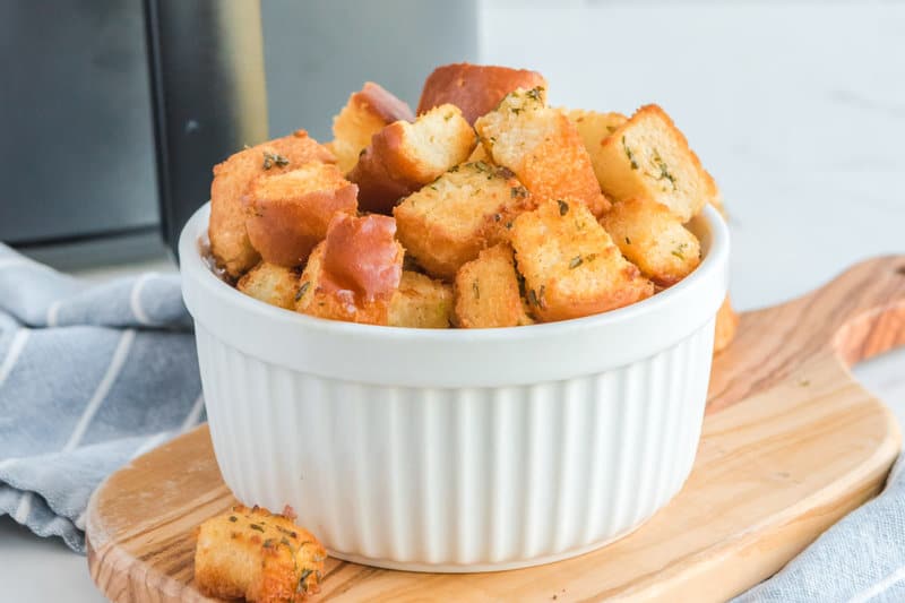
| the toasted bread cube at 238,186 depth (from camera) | 18.8 in |
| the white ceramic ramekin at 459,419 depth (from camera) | 17.5 in |
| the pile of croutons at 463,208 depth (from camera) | 17.9 in |
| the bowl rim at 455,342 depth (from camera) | 17.1 in |
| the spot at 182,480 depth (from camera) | 20.4 in |
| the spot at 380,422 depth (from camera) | 17.6 in |
